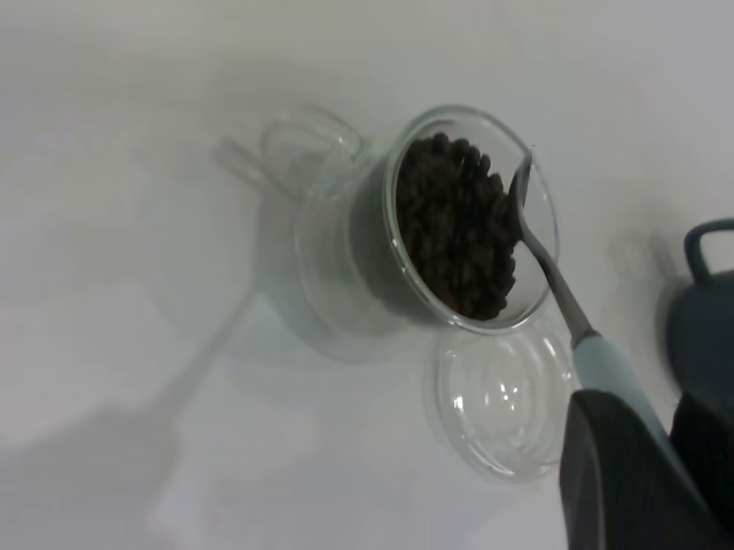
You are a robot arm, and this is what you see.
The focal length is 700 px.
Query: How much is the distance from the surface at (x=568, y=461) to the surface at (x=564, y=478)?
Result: 0.2 inches
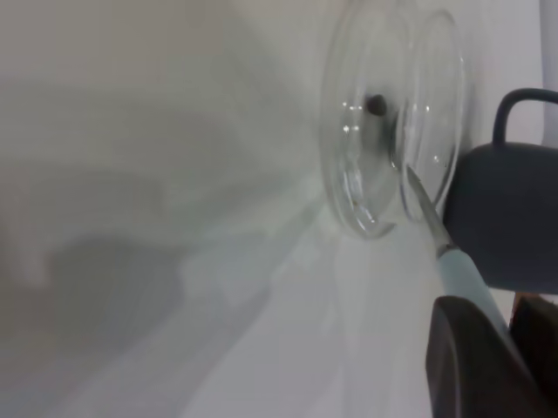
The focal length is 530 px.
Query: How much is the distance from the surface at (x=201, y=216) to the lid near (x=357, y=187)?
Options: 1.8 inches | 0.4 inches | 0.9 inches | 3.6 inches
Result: 3.6 inches
